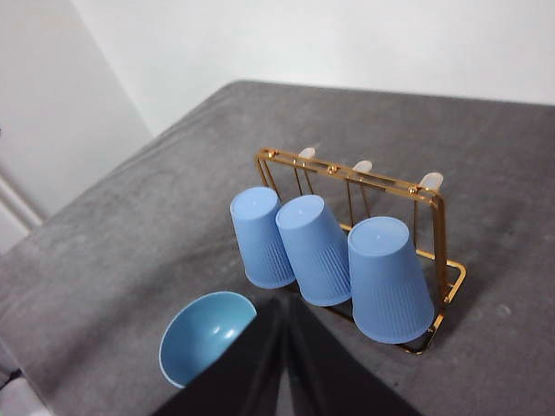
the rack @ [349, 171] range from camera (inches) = 16
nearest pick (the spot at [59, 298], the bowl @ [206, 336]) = bowl @ [206, 336]
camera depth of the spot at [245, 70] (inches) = 42
